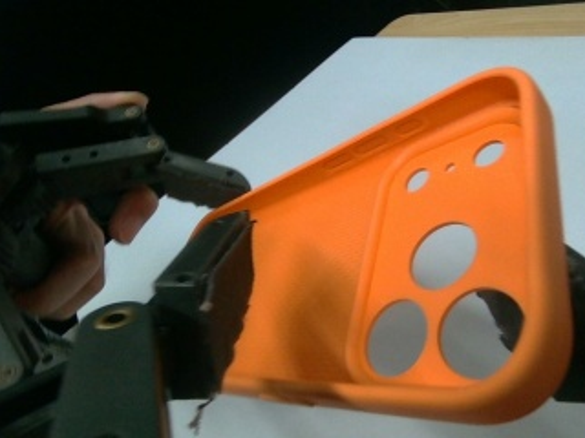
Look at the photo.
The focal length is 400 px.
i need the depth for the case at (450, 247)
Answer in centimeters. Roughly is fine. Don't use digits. twenty-five centimetres
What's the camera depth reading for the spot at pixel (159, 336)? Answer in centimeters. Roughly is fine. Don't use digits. eight centimetres
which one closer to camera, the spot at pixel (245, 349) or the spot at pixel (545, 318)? the spot at pixel (545, 318)
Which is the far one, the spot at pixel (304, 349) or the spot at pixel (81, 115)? the spot at pixel (81, 115)
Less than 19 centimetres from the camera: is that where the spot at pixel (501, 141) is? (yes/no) yes
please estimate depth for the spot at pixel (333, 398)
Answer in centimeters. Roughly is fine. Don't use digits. nine centimetres
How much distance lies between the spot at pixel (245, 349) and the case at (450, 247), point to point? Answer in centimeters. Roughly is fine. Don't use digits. seventeen centimetres
